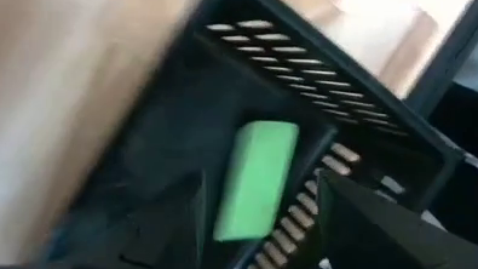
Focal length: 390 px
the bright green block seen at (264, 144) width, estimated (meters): 0.024
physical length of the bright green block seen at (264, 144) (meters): 0.052
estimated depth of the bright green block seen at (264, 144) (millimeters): 159
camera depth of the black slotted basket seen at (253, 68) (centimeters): 15.7
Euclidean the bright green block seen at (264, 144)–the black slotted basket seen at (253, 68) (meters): 0.031
